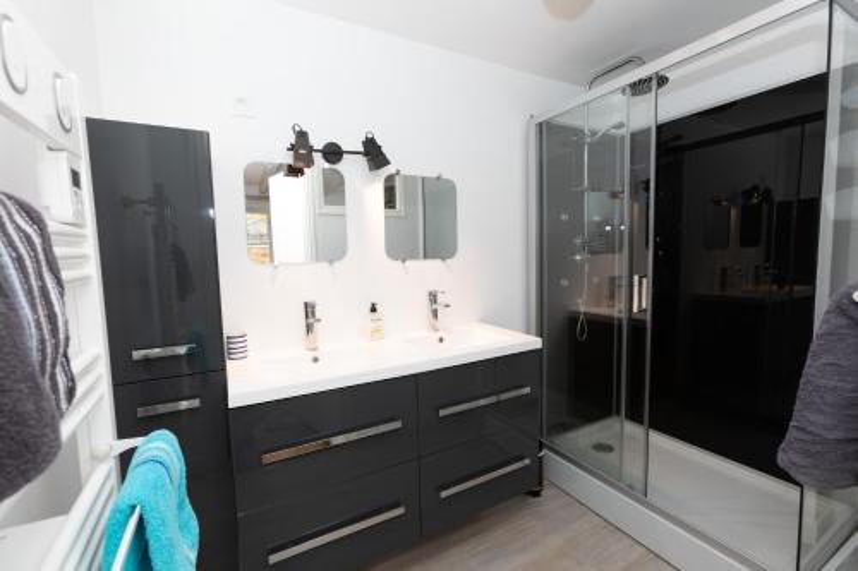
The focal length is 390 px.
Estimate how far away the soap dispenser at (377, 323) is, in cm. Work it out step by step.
Edges: (375, 301), (377, 340)
Actual size ≈ 19.2 cm
Apparent size = √((377 - 375)² + (340 - 301)²) = 39 px
Depth = focal length × actual size / apparent size = 390 × 19.2 / 39 = 192.0 cm
